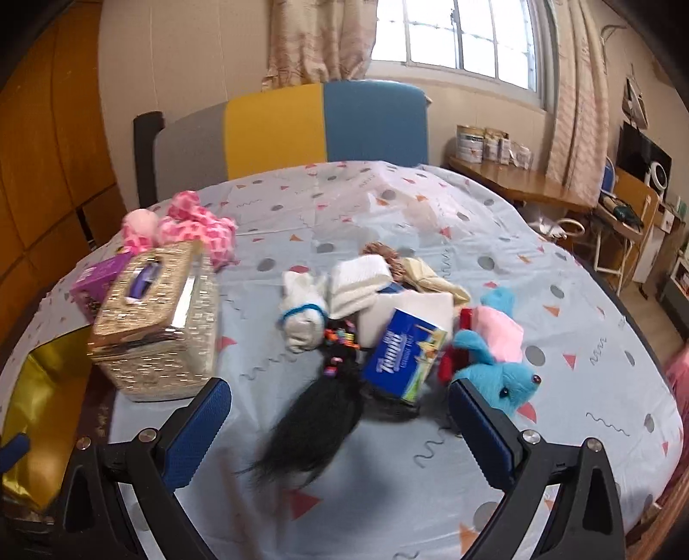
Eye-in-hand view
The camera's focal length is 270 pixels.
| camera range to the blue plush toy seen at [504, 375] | 7 inches |
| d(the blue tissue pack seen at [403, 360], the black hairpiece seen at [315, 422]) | 4 inches |
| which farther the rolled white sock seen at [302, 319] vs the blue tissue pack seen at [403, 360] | the rolled white sock |
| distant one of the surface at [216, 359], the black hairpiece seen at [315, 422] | the surface at [216, 359] |
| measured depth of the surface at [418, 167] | 31 inches |
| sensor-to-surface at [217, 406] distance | 4 inches |
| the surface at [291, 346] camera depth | 11 inches |
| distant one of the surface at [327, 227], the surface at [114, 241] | the surface at [114, 241] |
